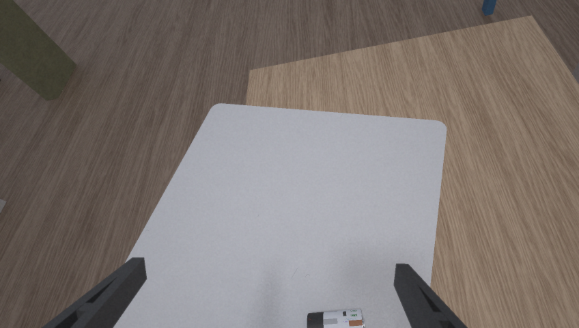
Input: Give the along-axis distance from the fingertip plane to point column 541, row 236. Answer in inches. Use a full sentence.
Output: Counting only the direction the gripper points, point column 541, row 236 is ahead of the jaw tips by 9.5 inches.
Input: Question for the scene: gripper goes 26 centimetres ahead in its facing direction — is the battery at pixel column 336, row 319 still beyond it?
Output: No
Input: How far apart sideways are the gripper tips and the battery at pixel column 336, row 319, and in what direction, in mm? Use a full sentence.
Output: The TCP must translate sideways to align with the battery at pixel column 336, row 319, by 54 millimetres right.
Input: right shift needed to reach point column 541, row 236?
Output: Yes
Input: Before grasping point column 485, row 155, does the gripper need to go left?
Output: No
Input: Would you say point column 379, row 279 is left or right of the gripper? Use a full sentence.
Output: From the hand's current position, point column 379, row 279 is to the right.
